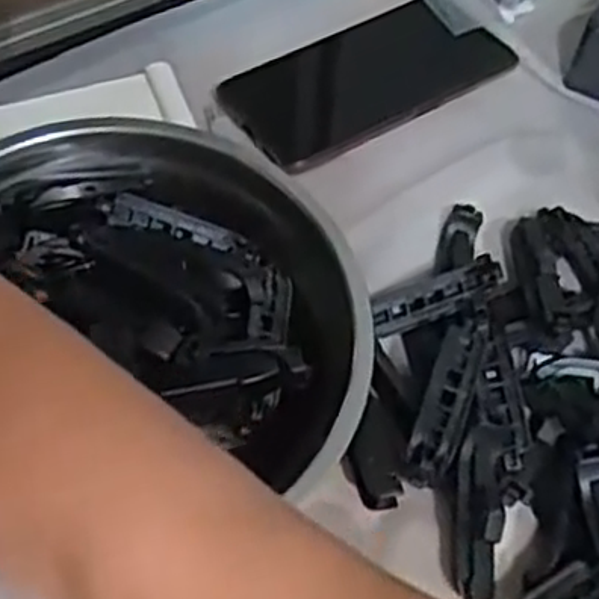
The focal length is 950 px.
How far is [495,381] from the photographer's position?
1.394 feet

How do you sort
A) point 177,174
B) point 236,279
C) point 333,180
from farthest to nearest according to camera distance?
point 333,180 > point 177,174 > point 236,279

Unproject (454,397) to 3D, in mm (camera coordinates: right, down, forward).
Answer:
(64, 40, 409)

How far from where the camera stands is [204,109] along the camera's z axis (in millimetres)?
524

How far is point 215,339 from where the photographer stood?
0.392m

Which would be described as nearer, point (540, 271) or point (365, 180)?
point (540, 271)

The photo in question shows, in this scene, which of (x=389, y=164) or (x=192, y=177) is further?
(x=389, y=164)

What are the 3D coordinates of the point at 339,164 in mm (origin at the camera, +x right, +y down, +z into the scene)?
(21, -72, 504)

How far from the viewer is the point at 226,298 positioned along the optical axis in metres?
0.391

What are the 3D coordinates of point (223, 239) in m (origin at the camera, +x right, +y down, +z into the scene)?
(-0.035, -0.027, 0.426)

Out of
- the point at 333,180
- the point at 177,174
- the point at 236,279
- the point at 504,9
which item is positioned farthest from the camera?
the point at 504,9

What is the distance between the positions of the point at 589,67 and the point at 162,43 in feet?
0.800

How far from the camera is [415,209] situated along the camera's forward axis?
0.486 metres

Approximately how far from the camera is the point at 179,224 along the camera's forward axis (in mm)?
417

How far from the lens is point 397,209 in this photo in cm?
48.5

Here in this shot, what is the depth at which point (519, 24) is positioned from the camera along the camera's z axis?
1.906ft

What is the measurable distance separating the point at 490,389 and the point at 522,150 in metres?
0.152

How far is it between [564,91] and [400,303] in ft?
0.632

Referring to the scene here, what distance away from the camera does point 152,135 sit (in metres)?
0.428

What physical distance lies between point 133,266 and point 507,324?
172 mm

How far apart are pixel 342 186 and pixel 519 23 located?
0.182 m

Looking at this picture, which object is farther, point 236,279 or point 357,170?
point 357,170

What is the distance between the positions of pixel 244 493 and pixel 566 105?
422mm
